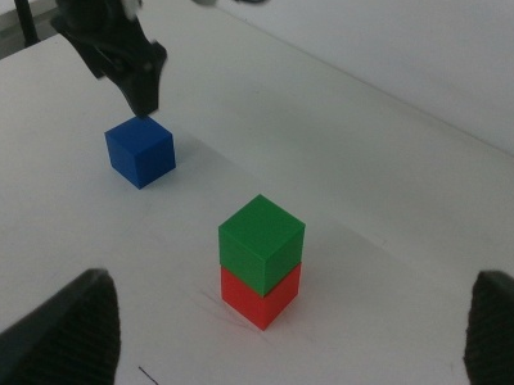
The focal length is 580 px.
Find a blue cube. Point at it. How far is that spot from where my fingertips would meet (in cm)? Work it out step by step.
Where the fingertips would meet: at (293, 313), depth ≈ 11.9 cm
Blue cube: at (139, 152), depth ≈ 58.5 cm
Ahead = object depth - fingertip depth = 58.5 - 11.9 = 46.6 cm
Right of the fingertips ≈ -12.7 cm
Down from the fingertips ≈ -3.7 cm
Total distance = √(ahead² + right² + down²) = √(46.6² + (-12.7)² + (-3.7)²) = 48.4 cm
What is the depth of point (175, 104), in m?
0.730
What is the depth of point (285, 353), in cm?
49.3
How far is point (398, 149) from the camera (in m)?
0.692
